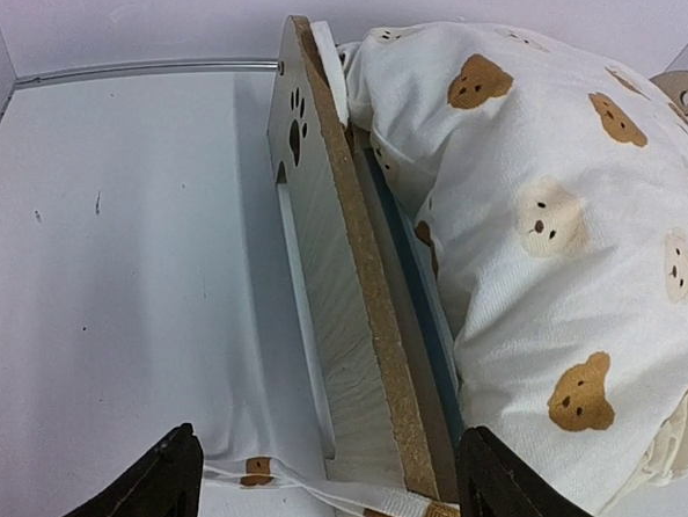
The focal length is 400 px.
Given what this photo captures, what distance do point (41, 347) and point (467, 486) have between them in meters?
0.312

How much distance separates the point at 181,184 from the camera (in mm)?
341

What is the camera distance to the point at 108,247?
0.295m

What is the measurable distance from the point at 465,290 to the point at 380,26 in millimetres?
429

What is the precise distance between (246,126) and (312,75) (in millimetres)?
188

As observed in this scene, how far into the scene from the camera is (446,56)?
0.190m

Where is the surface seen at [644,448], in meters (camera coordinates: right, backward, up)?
(0.139, -0.131, -0.088)

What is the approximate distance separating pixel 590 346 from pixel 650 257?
51 millimetres

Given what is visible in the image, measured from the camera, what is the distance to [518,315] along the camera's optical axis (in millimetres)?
155

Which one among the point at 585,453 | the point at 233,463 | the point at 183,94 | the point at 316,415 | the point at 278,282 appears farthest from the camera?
the point at 183,94

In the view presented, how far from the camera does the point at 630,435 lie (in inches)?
5.15

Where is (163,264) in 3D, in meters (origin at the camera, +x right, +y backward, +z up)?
(-0.149, -0.303, -0.006)

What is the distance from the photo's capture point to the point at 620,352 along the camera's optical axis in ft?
0.451

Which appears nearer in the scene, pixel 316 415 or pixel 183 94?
pixel 316 415

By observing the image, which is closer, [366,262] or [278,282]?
[366,262]

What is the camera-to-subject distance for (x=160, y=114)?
1.227 ft

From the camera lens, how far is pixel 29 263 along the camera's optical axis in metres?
0.267
